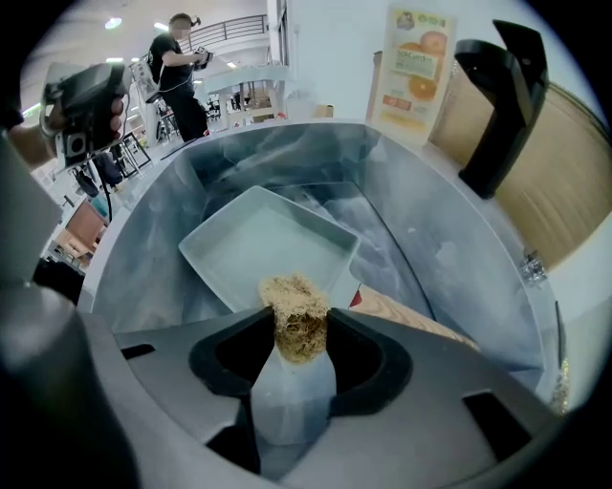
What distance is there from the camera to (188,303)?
6.23 inches

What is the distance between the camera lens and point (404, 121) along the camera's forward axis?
5.91 inches

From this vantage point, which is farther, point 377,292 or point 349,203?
point 349,203

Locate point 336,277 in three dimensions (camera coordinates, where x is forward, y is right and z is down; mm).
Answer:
(186, 43, 51)

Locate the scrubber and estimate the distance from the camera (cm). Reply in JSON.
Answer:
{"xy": [297, 314], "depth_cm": 8.5}

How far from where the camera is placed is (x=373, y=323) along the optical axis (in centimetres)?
6.3

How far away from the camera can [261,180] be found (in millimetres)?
282

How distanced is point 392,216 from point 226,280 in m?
0.27

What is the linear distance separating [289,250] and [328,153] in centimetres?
20.7

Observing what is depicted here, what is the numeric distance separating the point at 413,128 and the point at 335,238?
206 millimetres

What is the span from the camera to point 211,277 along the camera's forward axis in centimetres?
17.4

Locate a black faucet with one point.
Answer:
[498, 96]

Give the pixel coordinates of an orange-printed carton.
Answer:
(416,65)

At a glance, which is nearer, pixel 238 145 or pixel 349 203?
pixel 238 145

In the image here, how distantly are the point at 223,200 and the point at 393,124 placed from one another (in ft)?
1.11

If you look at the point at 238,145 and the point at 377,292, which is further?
the point at 238,145

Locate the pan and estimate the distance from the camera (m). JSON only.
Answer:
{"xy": [262, 244], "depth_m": 0.212}

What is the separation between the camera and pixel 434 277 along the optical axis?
0.484 ft

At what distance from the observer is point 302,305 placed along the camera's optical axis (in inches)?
3.56

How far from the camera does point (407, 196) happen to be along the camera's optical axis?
6.91 inches

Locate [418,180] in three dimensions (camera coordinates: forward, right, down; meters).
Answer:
(0.150, 0.148, -0.076)
